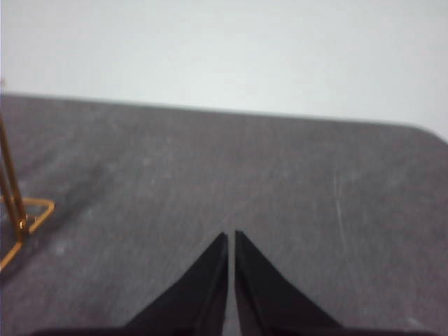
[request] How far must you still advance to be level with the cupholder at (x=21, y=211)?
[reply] 22.2 cm.
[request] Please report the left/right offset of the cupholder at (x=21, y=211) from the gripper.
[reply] 24.3 cm to the left.
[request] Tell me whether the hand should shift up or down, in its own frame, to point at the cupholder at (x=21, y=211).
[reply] Down.
